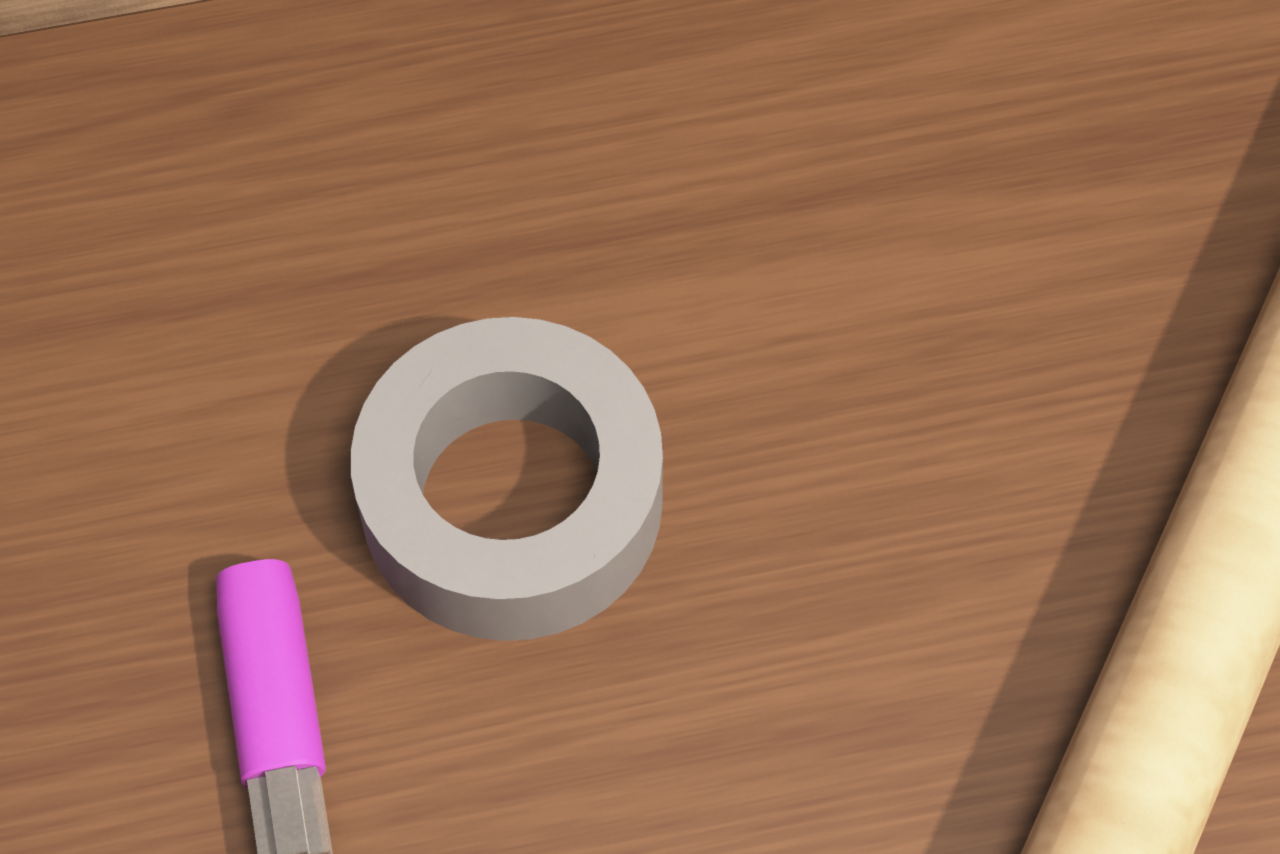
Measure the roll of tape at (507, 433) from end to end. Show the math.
True span ≈ 5.7 cm
Opposite edges: (507, 317), (507, 640)
Apparent span = 640 - 317 = 323 px
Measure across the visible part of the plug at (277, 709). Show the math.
True span ≈ 1.4 cm
Opposite edges: (232, 716), (315, 704)
Apparent span = √((315 - 232)² + (716 - 704)²) = 84 px
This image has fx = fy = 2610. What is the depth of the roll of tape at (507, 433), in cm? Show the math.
Depth = focal length × true span / apparent span = 2610 × 5.7 / 323 = 46.1 cm
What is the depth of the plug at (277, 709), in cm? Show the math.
Depth = focal length × true span / apparent span = 2610 × 1.4 / 84 = 43.5 cm
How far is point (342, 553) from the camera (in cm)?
46.0
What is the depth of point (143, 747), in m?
0.445
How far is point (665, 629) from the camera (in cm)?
45.4
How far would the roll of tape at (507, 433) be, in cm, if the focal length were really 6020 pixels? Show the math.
Depth = focal length × true span / apparent span = 6020 × 5.7 / 323 = 106.2 cm
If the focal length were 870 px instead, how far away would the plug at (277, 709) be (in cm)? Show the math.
Depth = focal length × true span / apparent span = 870 × 1.4 / 84 = 14.5 cm
